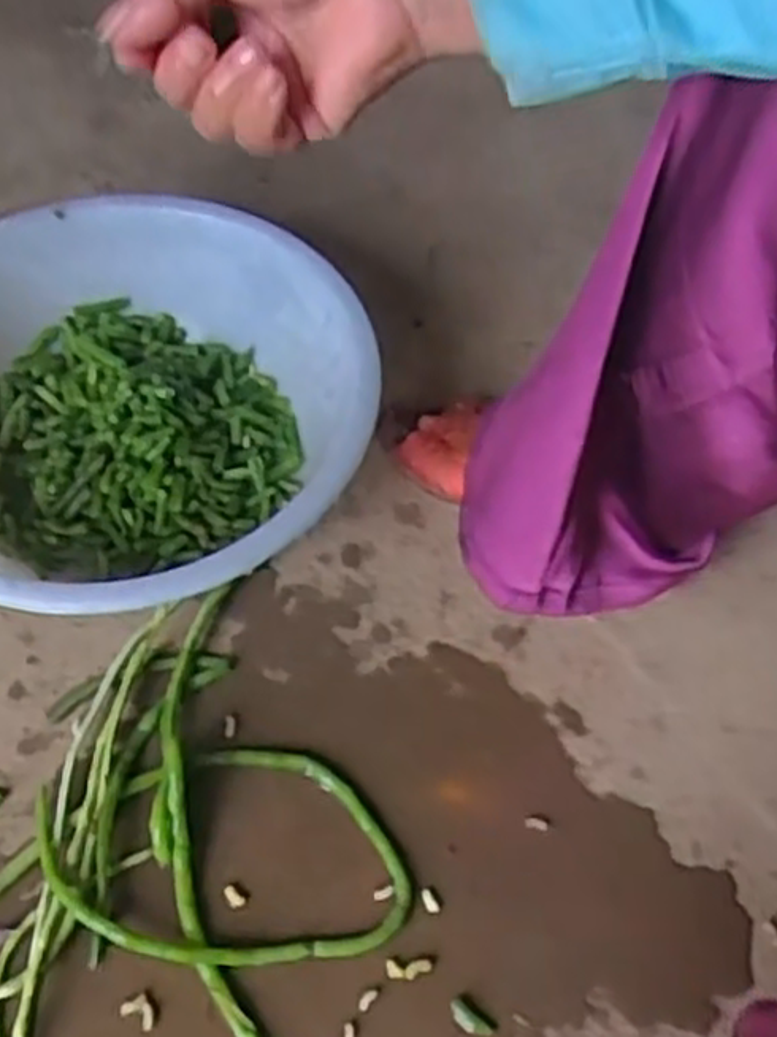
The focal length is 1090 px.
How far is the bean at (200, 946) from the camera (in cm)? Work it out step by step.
Edge pixels: (46, 881), (394, 844)
Real size ≈ 20.1 cm
Size in the image = √((394 − 46)² + (881 − 844)²) = 350 px
Distance from the camera = focal length × real size ÷ size in the image = 1090 × 20.1 ÷ 350 = 62.6 cm
